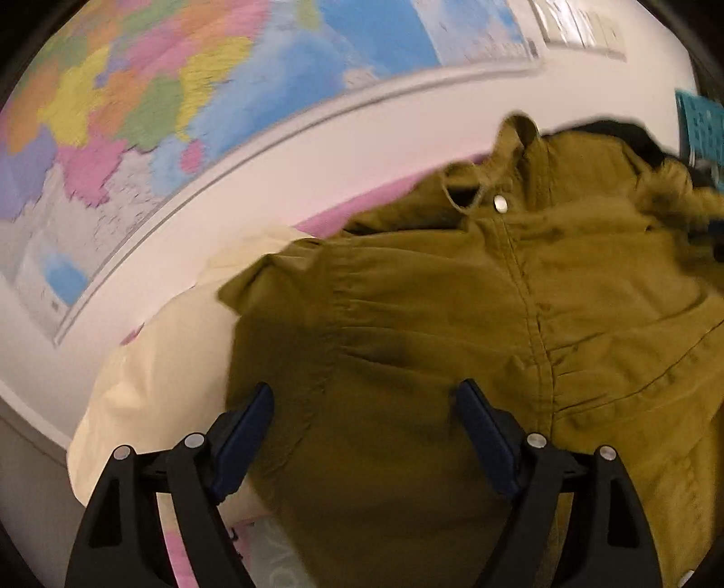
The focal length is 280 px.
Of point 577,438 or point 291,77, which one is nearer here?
point 577,438

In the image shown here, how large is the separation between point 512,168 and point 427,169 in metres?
0.108

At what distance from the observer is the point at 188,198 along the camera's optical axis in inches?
9.75

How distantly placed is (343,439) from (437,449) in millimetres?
40

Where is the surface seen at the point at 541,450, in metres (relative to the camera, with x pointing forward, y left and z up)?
(0.063, -0.053, -0.041)

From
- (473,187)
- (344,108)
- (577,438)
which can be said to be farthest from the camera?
(344,108)

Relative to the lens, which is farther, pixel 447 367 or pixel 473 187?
pixel 473 187

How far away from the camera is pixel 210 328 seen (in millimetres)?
156

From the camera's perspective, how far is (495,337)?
12.2 cm

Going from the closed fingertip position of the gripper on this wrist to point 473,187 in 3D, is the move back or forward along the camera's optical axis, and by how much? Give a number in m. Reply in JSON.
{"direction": "forward", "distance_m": 0.042}

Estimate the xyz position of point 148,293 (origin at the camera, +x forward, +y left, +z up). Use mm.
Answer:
(306, 300, 25)

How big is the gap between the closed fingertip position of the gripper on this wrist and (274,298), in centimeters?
6.2

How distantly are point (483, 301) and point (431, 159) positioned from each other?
0.731ft

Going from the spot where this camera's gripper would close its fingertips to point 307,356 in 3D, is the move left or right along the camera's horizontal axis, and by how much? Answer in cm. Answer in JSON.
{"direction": "left", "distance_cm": 2.6}

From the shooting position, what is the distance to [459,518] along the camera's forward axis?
0.085 meters

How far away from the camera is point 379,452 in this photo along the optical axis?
4.22 inches

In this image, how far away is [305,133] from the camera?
0.773ft

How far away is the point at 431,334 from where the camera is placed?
127mm

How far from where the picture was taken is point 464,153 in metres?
0.275

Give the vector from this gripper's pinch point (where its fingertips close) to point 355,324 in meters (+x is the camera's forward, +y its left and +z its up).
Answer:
(0.005, 0.003, 0.029)

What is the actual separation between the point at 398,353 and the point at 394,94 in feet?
0.854

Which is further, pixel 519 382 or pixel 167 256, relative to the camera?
pixel 167 256

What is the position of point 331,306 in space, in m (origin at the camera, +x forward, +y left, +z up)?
(0.140, 0.016, 0.003)

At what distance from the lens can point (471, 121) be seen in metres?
0.250

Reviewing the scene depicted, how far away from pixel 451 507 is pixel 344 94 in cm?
32.4

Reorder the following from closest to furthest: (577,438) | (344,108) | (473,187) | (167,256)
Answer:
(577,438) < (473,187) < (344,108) < (167,256)
